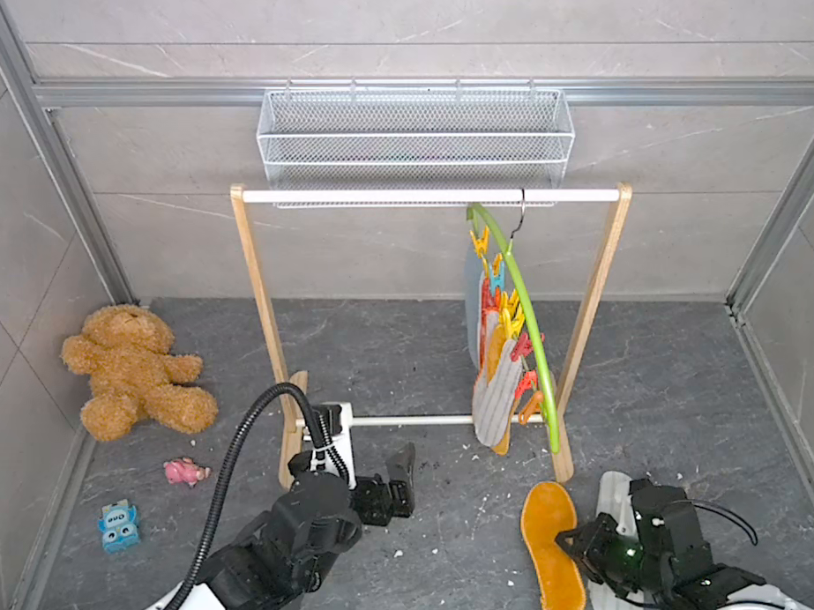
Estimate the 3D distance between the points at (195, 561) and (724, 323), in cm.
106.4
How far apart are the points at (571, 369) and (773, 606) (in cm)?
40.7
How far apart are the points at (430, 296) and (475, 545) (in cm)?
50.8
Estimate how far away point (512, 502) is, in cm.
96.5
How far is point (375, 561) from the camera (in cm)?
90.8
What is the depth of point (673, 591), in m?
0.680
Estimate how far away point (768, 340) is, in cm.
121.3
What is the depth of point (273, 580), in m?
0.594
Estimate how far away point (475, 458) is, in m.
1.017
